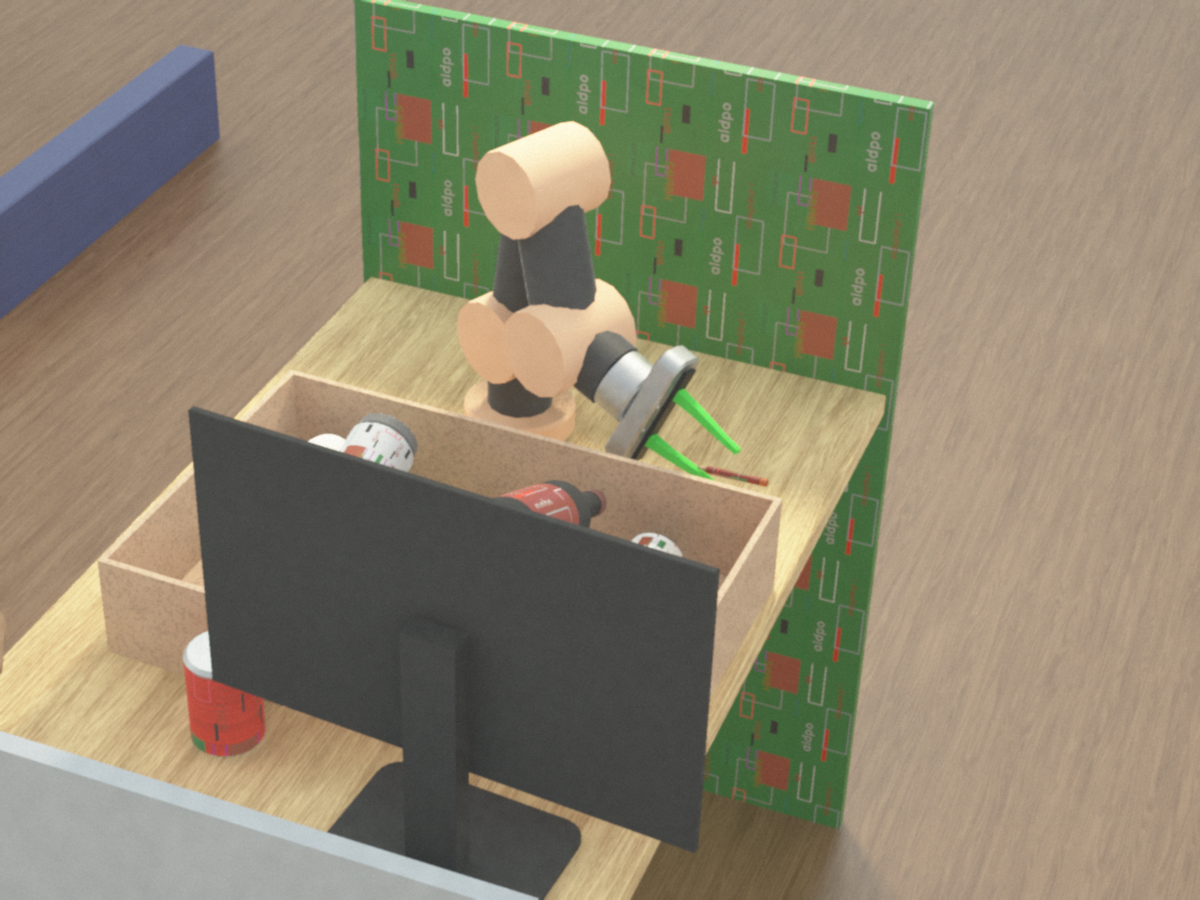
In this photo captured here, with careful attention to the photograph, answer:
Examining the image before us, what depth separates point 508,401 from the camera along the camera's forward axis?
2632mm

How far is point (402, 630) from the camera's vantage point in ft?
6.305

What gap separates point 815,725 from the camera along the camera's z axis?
310.3 cm

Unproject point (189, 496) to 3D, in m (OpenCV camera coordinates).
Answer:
(-0.443, 0.050, 2.386)

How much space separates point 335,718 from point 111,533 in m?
1.763

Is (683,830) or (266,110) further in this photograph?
(266,110)

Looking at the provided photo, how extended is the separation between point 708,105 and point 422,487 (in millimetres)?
950

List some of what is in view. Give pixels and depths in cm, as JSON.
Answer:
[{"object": "can", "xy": [219, 707], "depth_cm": 214.8}, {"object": "monitor", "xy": [458, 650], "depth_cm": 190.9}]

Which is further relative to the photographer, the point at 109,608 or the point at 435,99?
the point at 435,99

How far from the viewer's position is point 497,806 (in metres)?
2.131

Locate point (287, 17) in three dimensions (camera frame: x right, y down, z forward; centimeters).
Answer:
(-77.5, -107.3, 548.5)

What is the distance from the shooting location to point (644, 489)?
2434 mm

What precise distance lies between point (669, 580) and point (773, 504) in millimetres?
595

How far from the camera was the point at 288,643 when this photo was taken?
6.668 ft

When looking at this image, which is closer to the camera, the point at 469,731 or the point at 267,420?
the point at 469,731

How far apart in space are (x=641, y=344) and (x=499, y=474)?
420 mm

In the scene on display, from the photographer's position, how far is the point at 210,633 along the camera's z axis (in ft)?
6.803

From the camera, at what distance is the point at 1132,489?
3918 millimetres
